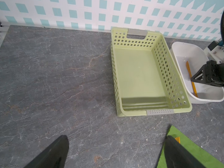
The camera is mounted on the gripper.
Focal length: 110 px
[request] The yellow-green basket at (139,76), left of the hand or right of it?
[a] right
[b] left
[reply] a
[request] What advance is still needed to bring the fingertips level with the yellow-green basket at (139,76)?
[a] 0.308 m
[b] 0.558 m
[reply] a
